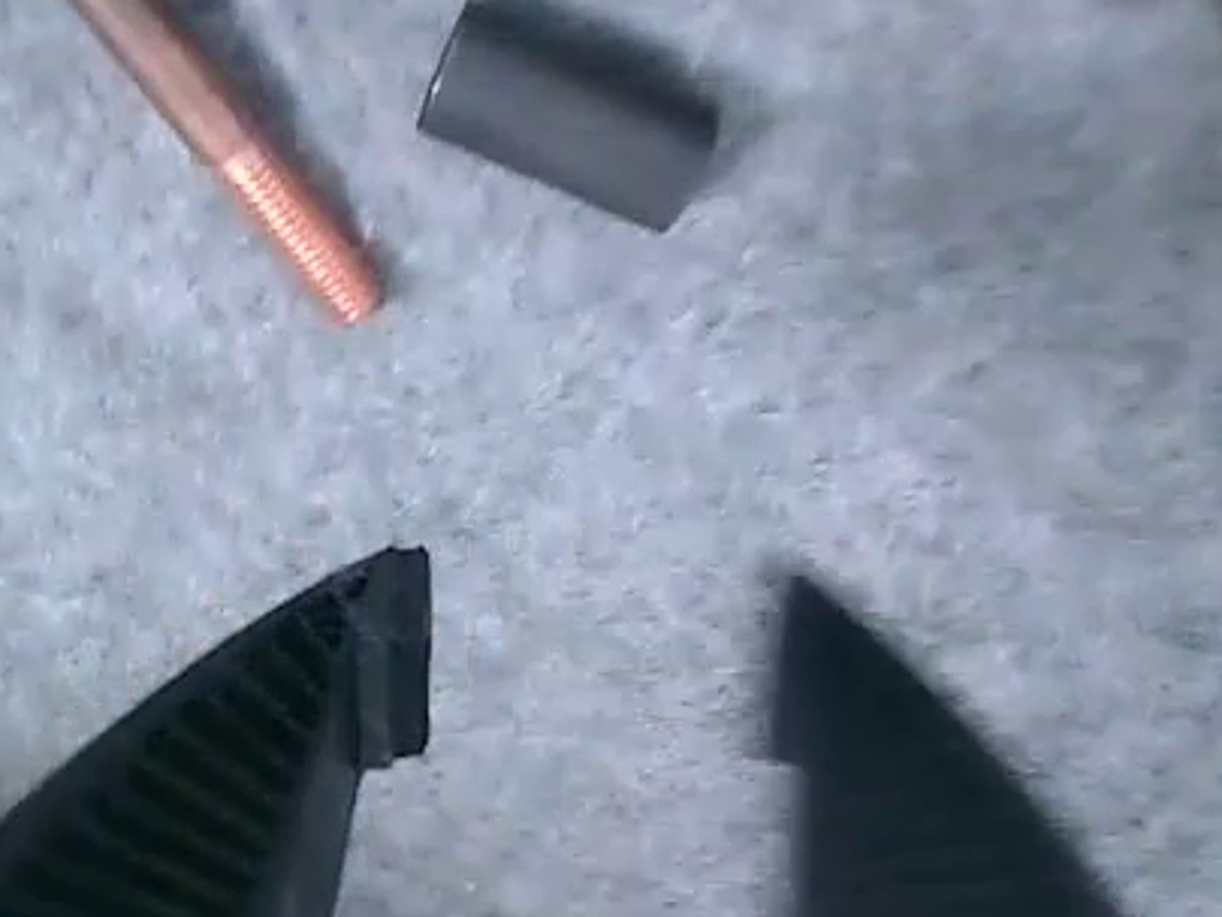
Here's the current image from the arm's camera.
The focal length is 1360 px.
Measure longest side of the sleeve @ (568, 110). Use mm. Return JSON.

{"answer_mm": 35}

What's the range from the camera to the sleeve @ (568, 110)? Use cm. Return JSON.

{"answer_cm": 16.4}

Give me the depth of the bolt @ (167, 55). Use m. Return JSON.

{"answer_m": 0.166}

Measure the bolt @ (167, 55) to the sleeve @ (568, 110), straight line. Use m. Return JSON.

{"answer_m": 0.049}

